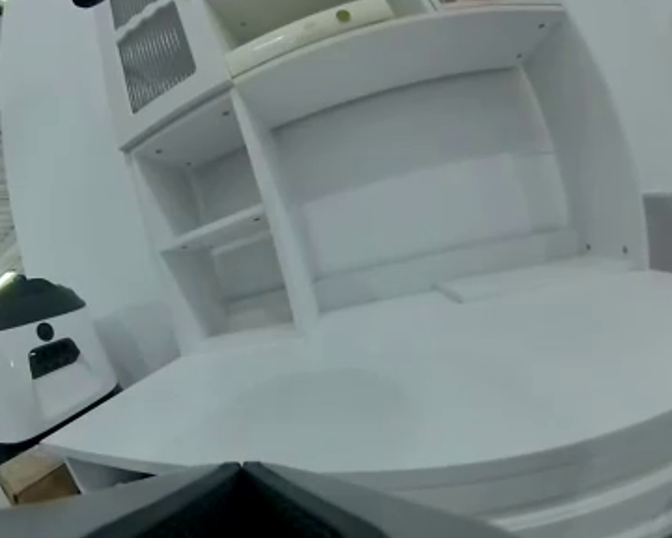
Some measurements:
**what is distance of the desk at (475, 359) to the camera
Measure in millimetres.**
289 millimetres.

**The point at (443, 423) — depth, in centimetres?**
19.1 centimetres.

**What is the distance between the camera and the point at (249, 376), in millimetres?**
347 millimetres.

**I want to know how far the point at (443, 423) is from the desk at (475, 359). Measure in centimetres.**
11.9 centimetres.

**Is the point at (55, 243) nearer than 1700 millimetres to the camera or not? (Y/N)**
Y.

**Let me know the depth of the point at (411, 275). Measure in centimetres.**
70.2 centimetres.

